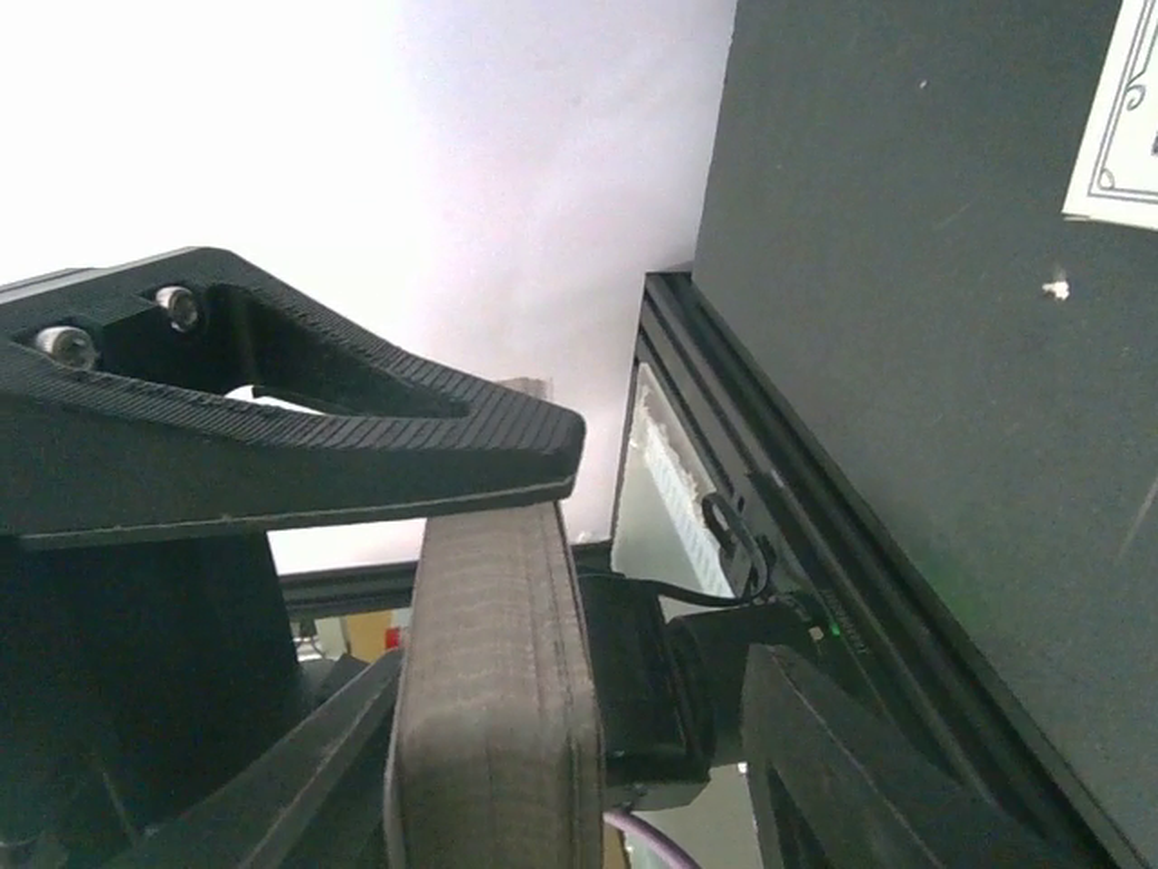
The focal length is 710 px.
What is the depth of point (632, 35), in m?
0.42
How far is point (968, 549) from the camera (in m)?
0.23
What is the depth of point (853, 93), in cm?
27.0
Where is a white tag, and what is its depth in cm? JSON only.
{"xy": [1115, 172], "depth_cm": 15.1}
